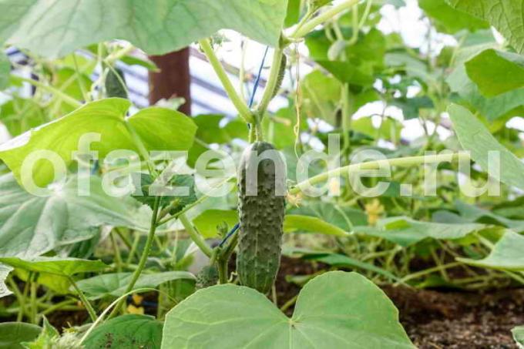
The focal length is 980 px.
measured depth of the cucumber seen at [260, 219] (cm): 71
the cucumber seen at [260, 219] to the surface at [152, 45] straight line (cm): 16
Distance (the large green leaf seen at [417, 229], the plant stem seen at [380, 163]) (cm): 24
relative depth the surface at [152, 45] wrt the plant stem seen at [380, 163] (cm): -15
